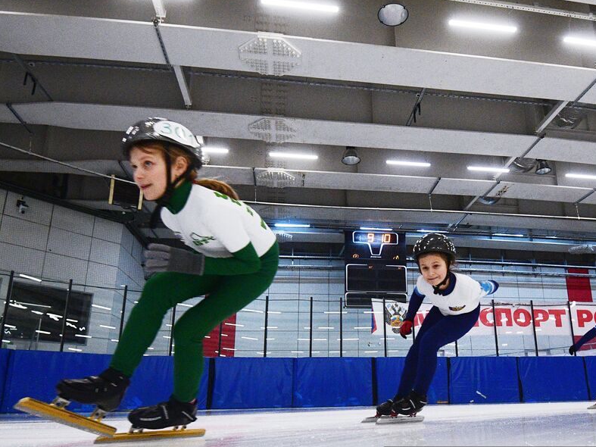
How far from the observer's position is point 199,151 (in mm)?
2519

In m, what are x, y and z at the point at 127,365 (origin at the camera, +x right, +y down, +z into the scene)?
(-0.81, 0.71, 2.43)

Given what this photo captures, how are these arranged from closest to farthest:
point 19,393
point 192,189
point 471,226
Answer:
point 192,189 < point 19,393 < point 471,226

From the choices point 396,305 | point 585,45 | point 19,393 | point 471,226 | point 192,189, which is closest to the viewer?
point 192,189

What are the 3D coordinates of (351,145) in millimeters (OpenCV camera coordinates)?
(1293, -1777, 10851)

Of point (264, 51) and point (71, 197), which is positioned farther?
point (71, 197)

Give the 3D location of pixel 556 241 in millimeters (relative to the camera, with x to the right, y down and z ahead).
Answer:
(9621, 625, 15784)

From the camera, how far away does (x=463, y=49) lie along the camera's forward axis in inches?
303

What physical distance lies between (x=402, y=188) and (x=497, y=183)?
266 centimetres

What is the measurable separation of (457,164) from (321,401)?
271 inches

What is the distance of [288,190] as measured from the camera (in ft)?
47.1

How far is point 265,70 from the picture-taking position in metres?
8.23

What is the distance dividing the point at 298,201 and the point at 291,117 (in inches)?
192

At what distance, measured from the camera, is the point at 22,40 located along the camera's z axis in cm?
835

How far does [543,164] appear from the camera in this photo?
11.6 metres

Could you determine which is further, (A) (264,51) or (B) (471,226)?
(B) (471,226)

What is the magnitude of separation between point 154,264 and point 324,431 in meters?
1.25

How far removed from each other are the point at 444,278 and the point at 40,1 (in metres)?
7.41

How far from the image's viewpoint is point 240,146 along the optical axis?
1187 cm

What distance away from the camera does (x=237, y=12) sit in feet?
25.2

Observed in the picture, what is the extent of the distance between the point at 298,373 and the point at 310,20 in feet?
23.5

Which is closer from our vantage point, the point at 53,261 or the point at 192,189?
the point at 192,189

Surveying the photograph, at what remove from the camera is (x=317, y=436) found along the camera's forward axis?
217 centimetres
